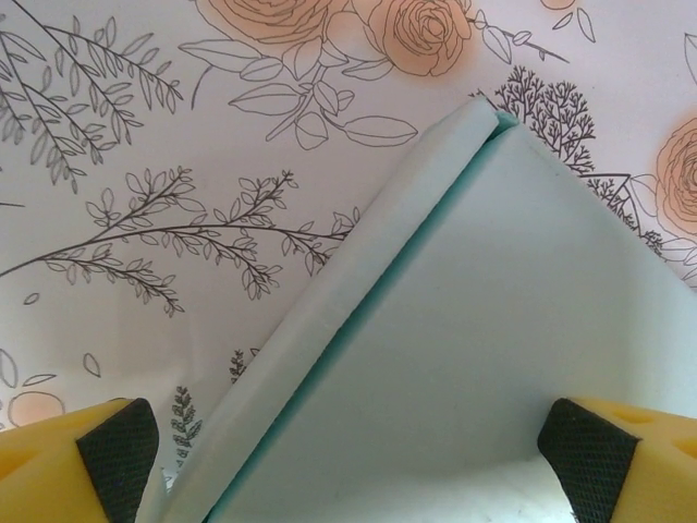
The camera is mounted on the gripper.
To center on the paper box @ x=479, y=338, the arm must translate right.
